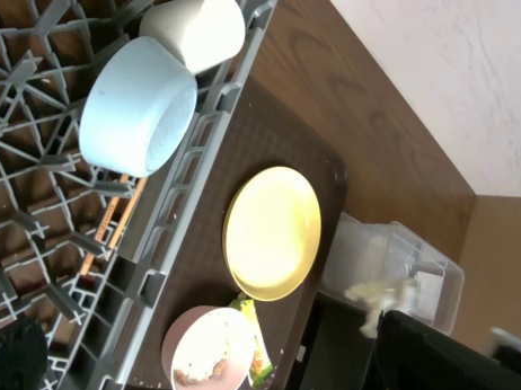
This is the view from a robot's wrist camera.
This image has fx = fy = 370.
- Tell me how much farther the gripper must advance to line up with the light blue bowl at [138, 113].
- Around 19.4 centimetres.
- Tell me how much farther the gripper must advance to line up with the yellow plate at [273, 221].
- Around 38.4 centimetres.
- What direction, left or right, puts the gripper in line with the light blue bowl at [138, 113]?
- Left.
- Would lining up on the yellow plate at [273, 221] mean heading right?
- Yes.
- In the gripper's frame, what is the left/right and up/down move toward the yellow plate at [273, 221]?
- Right 9.3 centimetres, then down 17.8 centimetres.
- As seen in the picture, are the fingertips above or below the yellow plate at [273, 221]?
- Below.
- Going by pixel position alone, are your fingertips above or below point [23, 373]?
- Above.
